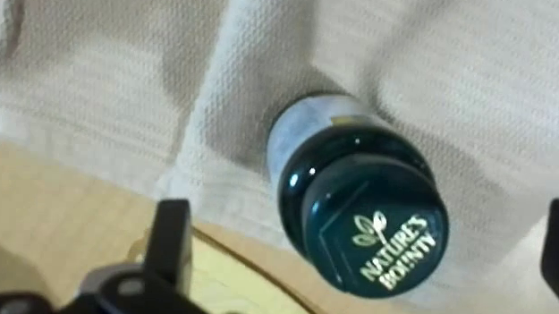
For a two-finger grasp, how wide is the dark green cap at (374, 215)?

Close to 1.7 in.

